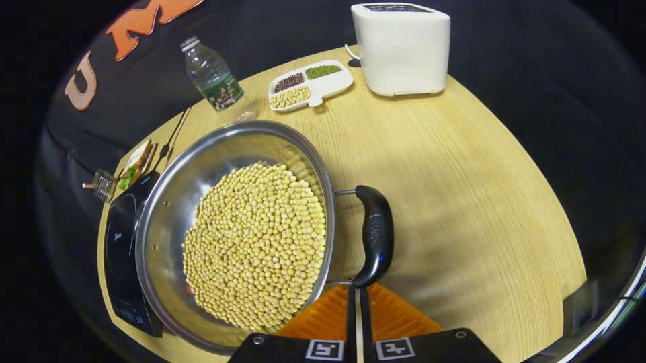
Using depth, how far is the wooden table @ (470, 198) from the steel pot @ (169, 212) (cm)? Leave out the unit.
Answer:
34.4
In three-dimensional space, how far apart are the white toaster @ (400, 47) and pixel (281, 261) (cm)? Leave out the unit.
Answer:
29.1
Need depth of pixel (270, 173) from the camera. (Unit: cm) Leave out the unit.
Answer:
23.7
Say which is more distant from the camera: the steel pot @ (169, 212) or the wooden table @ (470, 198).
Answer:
steel pot
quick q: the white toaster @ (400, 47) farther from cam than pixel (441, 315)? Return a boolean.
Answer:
True
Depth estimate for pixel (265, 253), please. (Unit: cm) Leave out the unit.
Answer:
19.3
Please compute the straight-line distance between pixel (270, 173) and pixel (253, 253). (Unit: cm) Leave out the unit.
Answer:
9.7
